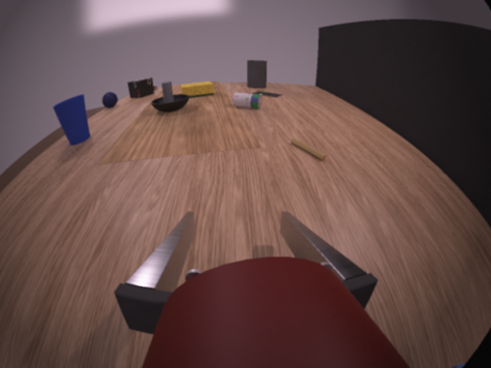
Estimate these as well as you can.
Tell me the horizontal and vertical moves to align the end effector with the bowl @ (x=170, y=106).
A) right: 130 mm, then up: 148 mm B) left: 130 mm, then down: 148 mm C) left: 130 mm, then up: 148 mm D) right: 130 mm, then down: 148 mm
C
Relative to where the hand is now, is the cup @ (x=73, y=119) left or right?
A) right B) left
B
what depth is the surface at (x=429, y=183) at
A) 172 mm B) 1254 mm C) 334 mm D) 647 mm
A
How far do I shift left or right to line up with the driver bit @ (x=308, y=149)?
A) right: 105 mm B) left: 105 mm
A
